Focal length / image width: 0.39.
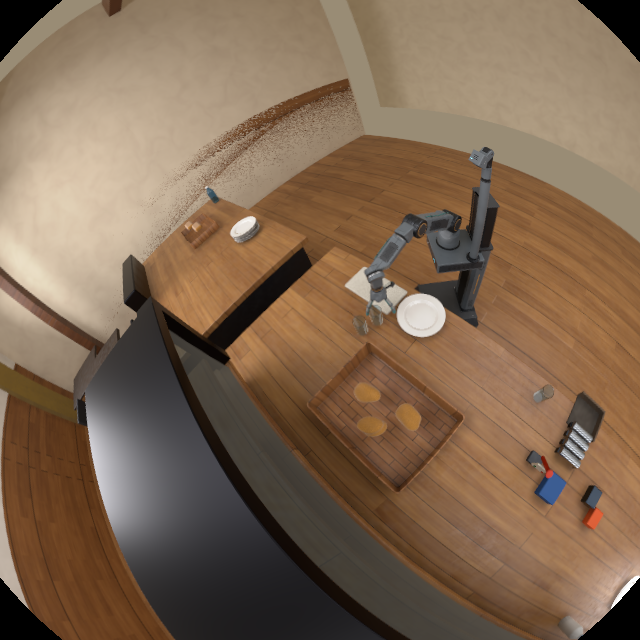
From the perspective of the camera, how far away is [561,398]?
0.802 m

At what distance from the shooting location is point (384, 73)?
16.229ft

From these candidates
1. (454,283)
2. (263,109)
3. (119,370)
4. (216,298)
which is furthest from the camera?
(263,109)

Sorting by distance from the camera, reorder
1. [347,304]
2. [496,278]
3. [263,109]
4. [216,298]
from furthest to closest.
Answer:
[263,109] > [496,278] > [216,298] > [347,304]

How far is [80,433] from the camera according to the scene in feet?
9.348

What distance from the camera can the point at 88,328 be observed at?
10.549ft

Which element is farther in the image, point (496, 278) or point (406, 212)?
point (406, 212)

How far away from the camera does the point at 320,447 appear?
3.722 ft

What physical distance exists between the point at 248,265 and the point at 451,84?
772.9cm

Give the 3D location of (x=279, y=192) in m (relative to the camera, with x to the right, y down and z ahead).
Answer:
(-0.797, -2.508, 4.386)

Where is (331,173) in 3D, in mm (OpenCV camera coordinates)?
(221, -2819, 4190)

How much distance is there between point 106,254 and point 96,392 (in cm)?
372.3

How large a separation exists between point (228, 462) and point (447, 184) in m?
4.199

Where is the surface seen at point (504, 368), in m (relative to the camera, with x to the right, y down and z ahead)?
(0.951, 0.250, 1.013)

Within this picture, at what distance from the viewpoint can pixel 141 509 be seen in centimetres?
41.1

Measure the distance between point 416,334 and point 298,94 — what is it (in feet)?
16.759

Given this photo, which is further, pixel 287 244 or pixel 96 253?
pixel 96 253

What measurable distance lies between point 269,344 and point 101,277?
386.9 cm

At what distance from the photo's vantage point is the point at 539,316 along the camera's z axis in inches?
69.96

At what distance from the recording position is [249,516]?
1.188 ft

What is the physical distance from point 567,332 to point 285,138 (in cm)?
540.6

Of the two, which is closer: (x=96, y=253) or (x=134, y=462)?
(x=134, y=462)

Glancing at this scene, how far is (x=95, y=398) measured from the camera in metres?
0.697
